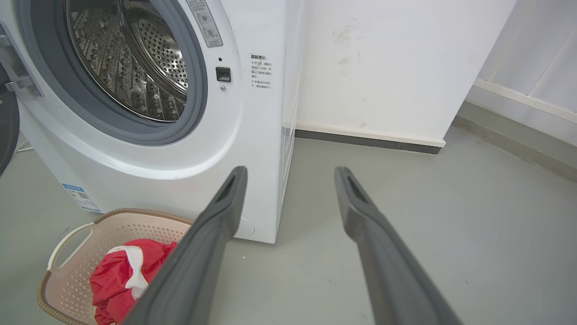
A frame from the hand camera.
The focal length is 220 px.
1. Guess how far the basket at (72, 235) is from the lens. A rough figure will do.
46cm.
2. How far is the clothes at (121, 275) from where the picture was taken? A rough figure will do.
45cm.
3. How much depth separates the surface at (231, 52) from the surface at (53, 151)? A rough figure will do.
18cm.
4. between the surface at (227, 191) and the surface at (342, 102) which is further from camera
The surface at (342, 102).
